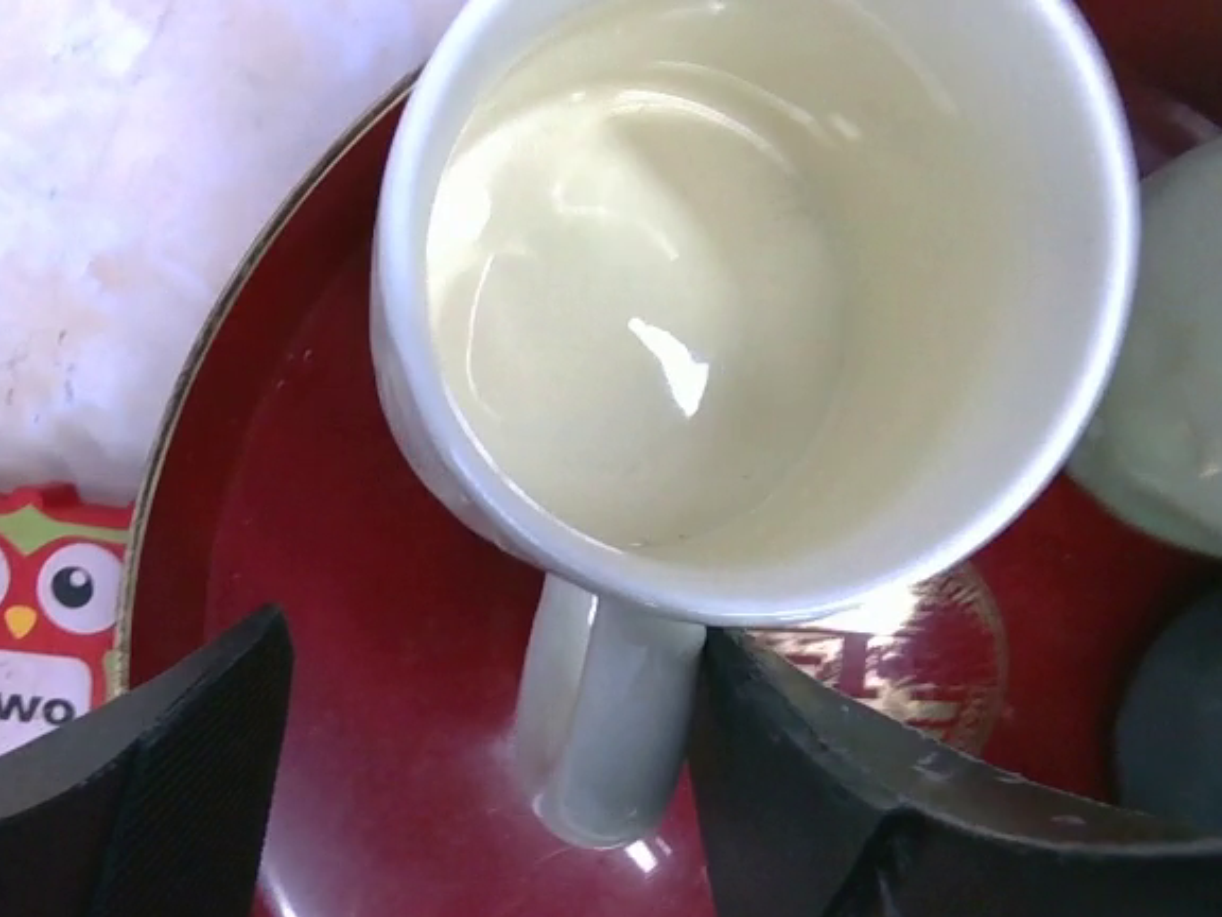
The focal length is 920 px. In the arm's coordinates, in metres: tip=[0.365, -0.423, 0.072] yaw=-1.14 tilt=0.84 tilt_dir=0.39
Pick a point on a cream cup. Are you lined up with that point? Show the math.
Cream cup: at (671, 277)
Going straight down, the gripper lands at: (471, 593)
Offset right in the image: about 0.030 m
Offset up in the image: about 0.056 m
Image right, in the arm's axes = (cos(yaw), sin(yaw)) = (cos(-1.14), sin(-1.14)) = (0.418, -0.909)
Image up, in the arm's axes = (-sin(yaw), cos(yaw)) = (0.909, 0.418)
Move = offset right * image right + offset up * image up = 0.030 * (0.418, -0.909) + 0.056 * (0.909, 0.418) = (0.063, -0.004) m
Target = tip + move = (0.365, -0.423) + (0.063, -0.004) = (0.428, -0.427) m
Distance to move = sqrt(0.063^2 + (-0.004)^2) = 0.063 m
Lined up (within 0.02 m)? 0.063 >= 0.02, so no
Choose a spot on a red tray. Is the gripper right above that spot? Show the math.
Red tray: at (353, 639)
Going straight down, the gripper lands at: (471, 593)
Offset right in the image: about -0.025 m
Offset up in the image: about -0.011 m
Image right, in the arm's axes = (cos(yaw), sin(yaw)) = (cos(-1.14), sin(-1.14)) = (0.418, -0.909)
Image up, in the arm's axes = (-sin(yaw), cos(yaw)) = (0.909, 0.418)
Move = offset right * image right + offset up * image up = -0.025 * (0.418, -0.909) + (-0.011) * (0.909, 0.418) = (-0.020, 0.018) m
Target = tip + move = (0.365, -0.423) + (-0.020, 0.018) = (0.345, -0.405) m
Distance to move = sqrt((-0.020)^2 + 0.018^2) = 0.027 m
Lined up (within 0.02 m)? 0.027 >= 0.02, so no
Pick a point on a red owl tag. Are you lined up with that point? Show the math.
Red owl tag: at (3, 616)
Going straight down, the gripper lands at: (471, 593)
Offset right in the image: about -0.091 m
Offset up in the image: about -0.003 m
Image right, in the arm's axes = (cos(yaw), sin(yaw)) = (cos(-1.14), sin(-1.14)) = (0.418, -0.909)
Image up, in the arm's axes = (-sin(yaw), cos(yaw)) = (0.909, 0.418)
Move = offset right * image right + offset up * image up = -0.091 * (0.418, -0.909) + (-0.003) * (0.909, 0.418) = (-0.041, 0.081) m
Target = tip + move = (0.365, -0.423) + (-0.041, 0.081) = (0.324, -0.342) m
Distance to move = sqrt((-0.041)^2 + 0.081^2) = 0.091 m
Lined up (within 0.02 m)? 0.091 >= 0.02, so no
